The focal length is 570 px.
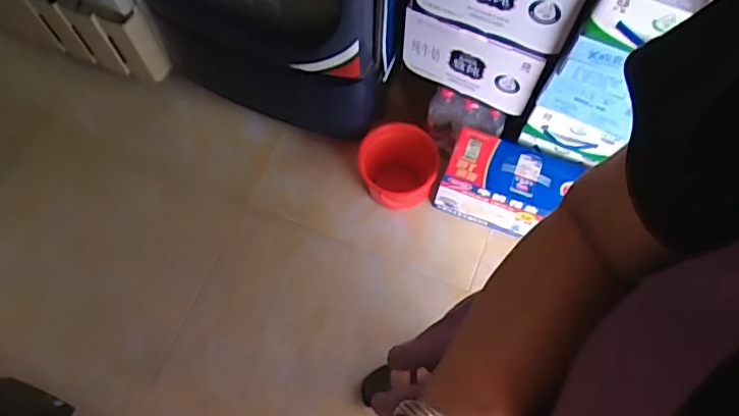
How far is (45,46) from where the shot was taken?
56.06 inches

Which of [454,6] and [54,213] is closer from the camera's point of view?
[454,6]

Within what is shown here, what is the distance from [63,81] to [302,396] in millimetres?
994

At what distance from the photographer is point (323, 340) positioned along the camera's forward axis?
1.279 metres

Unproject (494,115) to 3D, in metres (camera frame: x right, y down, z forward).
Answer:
(0.277, -0.204, 1.263)

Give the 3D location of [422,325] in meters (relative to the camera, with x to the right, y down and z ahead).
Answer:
(0.123, 0.270, 1.308)

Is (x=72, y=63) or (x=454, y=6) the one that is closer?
(x=454, y=6)

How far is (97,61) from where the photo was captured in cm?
141.7

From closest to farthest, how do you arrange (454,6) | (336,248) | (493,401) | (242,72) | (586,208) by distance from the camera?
(493,401), (586,208), (454,6), (242,72), (336,248)

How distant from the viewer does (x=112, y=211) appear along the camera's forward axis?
4.639 ft

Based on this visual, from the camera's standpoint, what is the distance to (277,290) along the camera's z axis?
4.314 feet

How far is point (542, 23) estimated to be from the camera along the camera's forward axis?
3.274 feet

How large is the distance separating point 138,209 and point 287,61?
1.867 ft

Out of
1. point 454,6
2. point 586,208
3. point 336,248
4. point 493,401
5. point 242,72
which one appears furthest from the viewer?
point 336,248

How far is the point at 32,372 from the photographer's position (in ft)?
4.061

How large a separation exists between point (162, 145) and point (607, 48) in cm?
102.7

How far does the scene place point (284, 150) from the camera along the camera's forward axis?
4.461ft

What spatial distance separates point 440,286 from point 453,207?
18.9 centimetres

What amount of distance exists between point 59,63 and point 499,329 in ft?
4.899

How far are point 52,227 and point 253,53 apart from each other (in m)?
0.709

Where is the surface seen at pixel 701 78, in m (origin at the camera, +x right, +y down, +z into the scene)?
(0.152, -0.059, 0.260)

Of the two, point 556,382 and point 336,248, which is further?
point 336,248

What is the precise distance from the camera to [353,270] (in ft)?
4.391
